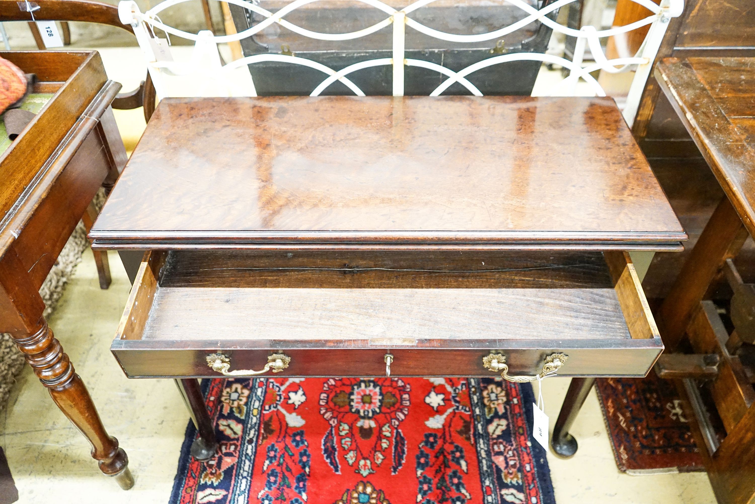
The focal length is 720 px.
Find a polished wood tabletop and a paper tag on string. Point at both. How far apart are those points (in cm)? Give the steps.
Polished wood tabletop: pixel (389, 178), depth ≈ 108.7 cm
Paper tag on string: pixel (540, 418), depth ≈ 112.3 cm
Gap across the image ≈ 44.0 cm
Depth gap = 112.3 − 108.7 = 3.6 cm
Straight-line distance = √(gap across the image² + depth gap²) = √(44.0² + 3.6²) = 44.1 cm
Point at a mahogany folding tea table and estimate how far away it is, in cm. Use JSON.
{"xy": [389, 241], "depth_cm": 100.8}
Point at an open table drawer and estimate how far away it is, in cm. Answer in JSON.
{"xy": [387, 314], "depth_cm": 110.1}
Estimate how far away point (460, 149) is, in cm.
114.7
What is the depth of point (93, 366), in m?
1.512
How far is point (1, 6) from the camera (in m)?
1.305
